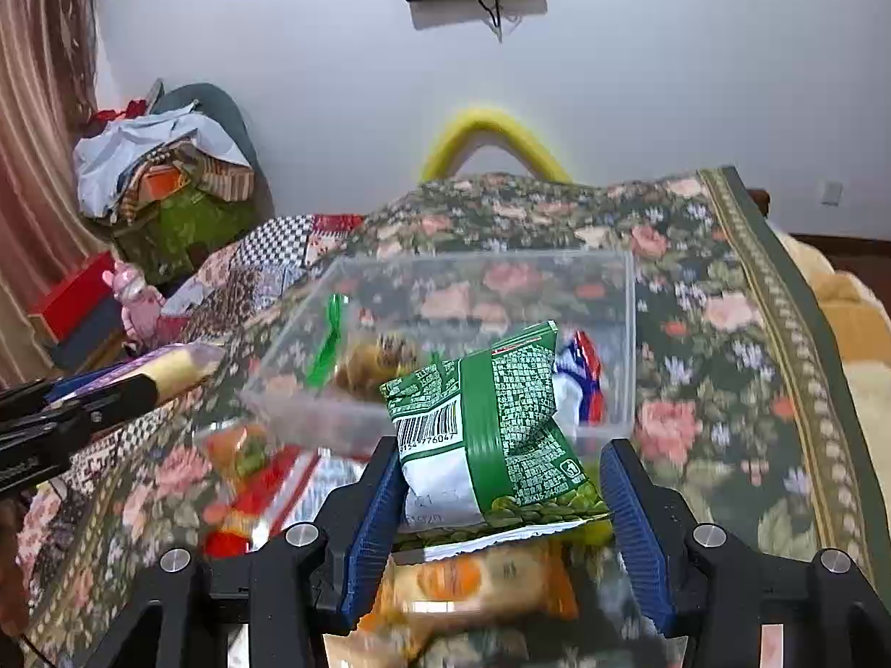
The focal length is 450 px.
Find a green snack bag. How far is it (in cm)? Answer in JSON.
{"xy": [484, 454], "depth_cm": 9.9}
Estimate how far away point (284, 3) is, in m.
1.059
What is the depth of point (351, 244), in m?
0.589
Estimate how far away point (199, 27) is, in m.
1.087
